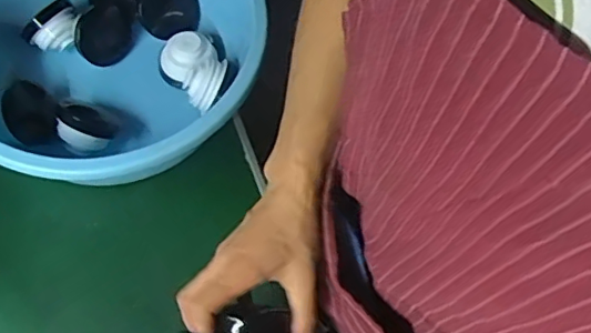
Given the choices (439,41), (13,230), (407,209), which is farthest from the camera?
(13,230)

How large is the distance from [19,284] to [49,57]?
27.7 centimetres

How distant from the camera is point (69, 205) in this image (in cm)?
68.4

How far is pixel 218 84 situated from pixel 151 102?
0.100 meters

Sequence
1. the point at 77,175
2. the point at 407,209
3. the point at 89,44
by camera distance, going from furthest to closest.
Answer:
1. the point at 89,44
2. the point at 77,175
3. the point at 407,209

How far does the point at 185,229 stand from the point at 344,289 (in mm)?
260

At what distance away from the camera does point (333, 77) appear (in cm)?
48.2

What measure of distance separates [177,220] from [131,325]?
0.125 meters

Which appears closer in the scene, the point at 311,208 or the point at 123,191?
the point at 311,208

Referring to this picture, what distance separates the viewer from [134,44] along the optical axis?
0.767 m

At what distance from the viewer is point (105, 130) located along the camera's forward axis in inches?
27.31

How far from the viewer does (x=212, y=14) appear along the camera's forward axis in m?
0.751

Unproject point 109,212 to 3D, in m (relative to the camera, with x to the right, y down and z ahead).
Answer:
(-0.210, 0.052, 0.687)

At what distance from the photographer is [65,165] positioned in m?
0.568

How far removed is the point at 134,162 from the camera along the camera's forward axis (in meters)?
0.579

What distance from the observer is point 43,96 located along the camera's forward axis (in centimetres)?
72.5

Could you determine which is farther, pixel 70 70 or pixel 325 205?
pixel 70 70

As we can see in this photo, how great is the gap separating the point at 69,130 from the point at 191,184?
151 mm

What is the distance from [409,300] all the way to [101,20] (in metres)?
0.490

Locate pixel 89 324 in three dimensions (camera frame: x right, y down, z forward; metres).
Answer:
(-0.220, 0.168, 0.653)

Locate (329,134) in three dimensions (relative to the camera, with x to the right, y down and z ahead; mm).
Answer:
(26, -25, 501)

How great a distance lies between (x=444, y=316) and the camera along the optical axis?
0.456 metres
